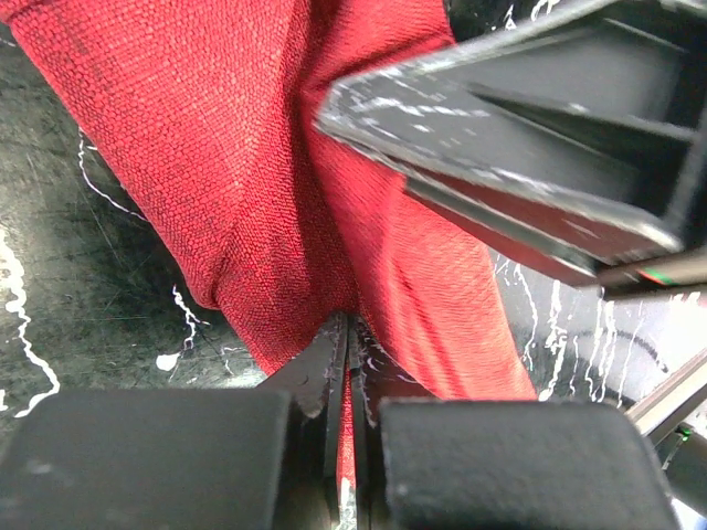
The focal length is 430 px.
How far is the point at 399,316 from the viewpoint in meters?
0.144

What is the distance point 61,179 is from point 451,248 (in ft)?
0.369

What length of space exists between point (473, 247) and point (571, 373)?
170 mm

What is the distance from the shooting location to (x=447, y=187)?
0.344 feet

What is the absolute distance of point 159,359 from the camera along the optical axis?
12.5 cm

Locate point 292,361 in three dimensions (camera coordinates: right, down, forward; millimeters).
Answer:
(-14, 21, 99)

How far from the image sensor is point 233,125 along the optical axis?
106 mm

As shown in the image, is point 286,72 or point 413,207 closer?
point 286,72

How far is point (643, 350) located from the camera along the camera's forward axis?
323 mm

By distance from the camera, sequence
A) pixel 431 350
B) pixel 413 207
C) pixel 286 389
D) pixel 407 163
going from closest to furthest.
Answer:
pixel 286 389 < pixel 407 163 < pixel 413 207 < pixel 431 350

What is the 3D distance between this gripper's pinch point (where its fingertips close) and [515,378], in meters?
0.090

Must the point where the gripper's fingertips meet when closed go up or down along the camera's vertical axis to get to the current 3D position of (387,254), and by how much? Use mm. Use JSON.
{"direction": "up", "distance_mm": 24}

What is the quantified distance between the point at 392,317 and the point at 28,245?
3.90 inches

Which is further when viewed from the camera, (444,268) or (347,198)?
(444,268)

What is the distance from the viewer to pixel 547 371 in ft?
0.824

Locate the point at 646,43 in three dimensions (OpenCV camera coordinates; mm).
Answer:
(72, -56, 105)

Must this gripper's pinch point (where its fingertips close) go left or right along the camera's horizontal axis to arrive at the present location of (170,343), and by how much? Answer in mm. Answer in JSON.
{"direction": "left", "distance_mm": 52}

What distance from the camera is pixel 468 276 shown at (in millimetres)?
153

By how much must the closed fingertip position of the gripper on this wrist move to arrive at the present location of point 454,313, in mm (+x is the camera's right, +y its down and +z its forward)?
(38, -3, 7)

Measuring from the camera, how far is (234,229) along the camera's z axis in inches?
4.51

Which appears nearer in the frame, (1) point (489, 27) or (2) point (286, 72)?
(2) point (286, 72)

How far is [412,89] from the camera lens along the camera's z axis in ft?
0.343

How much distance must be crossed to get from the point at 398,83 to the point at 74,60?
7.1 centimetres

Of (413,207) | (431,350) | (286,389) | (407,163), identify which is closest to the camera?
(286,389)

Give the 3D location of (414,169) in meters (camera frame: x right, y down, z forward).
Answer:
(0.014, -0.024, 0.104)

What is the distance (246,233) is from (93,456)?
90 mm

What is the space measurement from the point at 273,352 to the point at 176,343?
28mm
